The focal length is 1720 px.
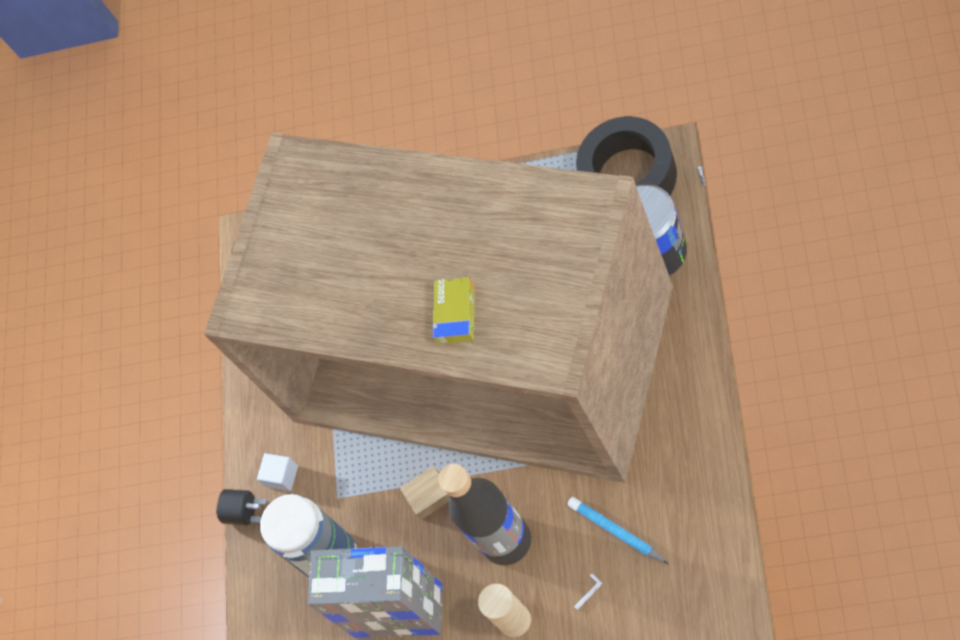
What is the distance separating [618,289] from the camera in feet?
5.86

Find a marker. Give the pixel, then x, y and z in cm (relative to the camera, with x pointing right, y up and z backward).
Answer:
(614, 529), at (15.0, -23.3, -191.2)

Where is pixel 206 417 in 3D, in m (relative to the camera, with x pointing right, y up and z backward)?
(-0.477, -0.170, -2.996)

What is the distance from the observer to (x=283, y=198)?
6.134 ft

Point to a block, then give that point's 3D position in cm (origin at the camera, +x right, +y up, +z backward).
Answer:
(425, 493), at (-6.3, -19.9, -197.5)

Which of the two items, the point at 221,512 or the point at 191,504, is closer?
the point at 221,512

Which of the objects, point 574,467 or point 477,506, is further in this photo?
point 574,467

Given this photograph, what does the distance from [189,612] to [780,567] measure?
97.6cm

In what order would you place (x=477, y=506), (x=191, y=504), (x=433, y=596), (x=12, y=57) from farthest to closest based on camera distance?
(x=12, y=57) → (x=191, y=504) → (x=433, y=596) → (x=477, y=506)

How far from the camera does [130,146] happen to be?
3.27 m

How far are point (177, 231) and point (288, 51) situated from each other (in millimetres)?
408

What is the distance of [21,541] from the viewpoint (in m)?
2.99

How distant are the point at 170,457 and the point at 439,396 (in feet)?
3.56

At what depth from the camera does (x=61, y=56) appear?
3.39 metres

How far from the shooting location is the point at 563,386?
5.580 feet

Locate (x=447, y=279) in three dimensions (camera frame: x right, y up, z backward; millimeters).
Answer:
(-33, 41, -1756)

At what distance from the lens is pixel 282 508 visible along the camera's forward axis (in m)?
1.88

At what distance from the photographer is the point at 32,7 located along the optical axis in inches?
128.37

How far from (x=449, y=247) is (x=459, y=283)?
0.195 feet
